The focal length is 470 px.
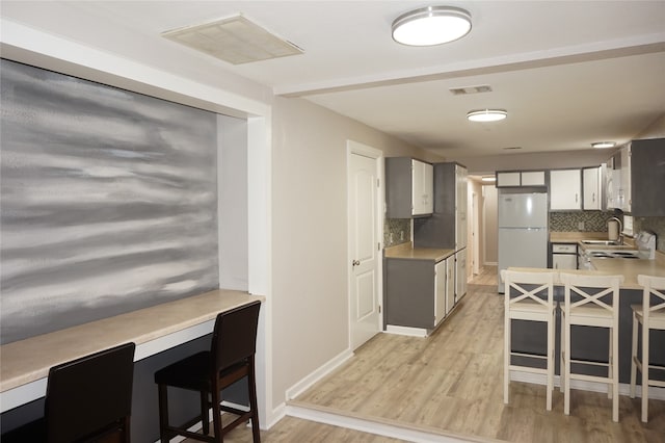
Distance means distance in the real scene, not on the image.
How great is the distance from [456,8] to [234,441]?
293 cm

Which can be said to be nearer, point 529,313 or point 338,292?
point 529,313

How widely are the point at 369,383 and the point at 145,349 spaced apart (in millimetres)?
2234

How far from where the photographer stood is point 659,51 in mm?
2555

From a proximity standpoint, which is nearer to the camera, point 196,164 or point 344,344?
point 196,164

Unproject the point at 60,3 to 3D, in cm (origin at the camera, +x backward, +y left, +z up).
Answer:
(-198, 114, 92)

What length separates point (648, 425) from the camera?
3.21 meters

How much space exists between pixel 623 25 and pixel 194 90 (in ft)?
7.41

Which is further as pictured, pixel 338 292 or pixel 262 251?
pixel 338 292

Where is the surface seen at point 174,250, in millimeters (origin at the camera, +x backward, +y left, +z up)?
(-3156, 1062, -191)

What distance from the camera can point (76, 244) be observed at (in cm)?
249

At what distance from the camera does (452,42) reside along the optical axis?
247 cm

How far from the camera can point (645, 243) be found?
17.2 feet

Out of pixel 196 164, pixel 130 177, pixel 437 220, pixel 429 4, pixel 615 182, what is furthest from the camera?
pixel 437 220

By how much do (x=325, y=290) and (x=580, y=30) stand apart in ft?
9.05

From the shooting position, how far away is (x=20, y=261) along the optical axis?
2225mm

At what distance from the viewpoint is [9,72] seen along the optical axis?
2170 millimetres

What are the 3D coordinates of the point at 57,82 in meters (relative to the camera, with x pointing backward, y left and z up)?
(-2.38, 1.39, 0.70)

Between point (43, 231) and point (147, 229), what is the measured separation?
2.21ft

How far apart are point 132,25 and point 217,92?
70 cm

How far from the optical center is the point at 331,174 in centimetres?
431

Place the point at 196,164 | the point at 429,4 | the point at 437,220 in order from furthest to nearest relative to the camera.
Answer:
the point at 437,220, the point at 196,164, the point at 429,4

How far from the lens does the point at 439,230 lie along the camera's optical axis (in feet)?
21.9
